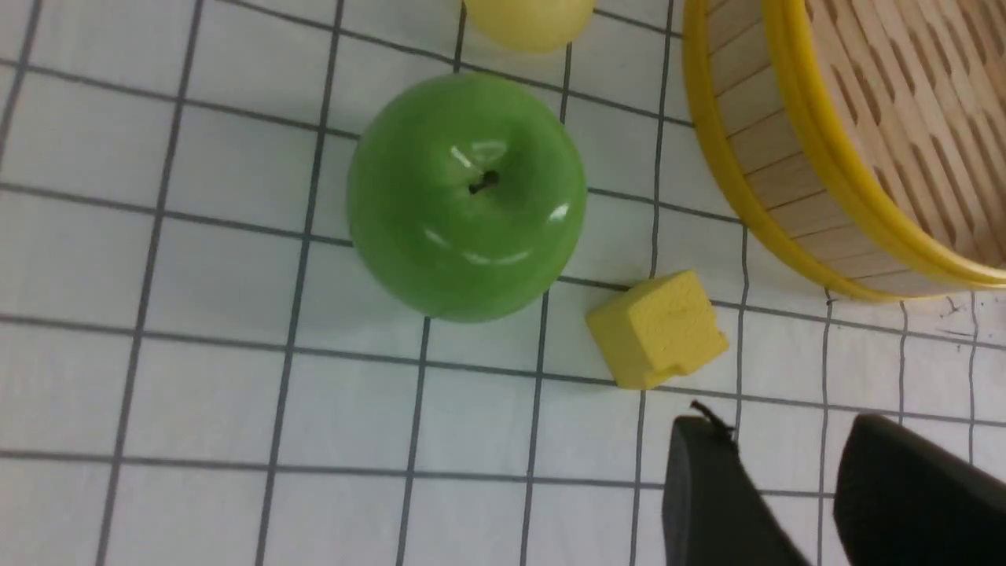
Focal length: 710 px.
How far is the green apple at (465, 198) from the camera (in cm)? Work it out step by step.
Physical span ≈ 7.8 cm
Edge pixels: (381, 283), (551, 113)
Span in the image = √((551 − 381)² + (283 − 113)²) = 240 px
Distance = focal length × physical span ÷ span in the image = 710 × 7.8 ÷ 240 = 23.1 cm
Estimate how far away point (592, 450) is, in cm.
29.4
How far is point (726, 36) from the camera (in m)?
0.31
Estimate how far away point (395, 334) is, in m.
0.27
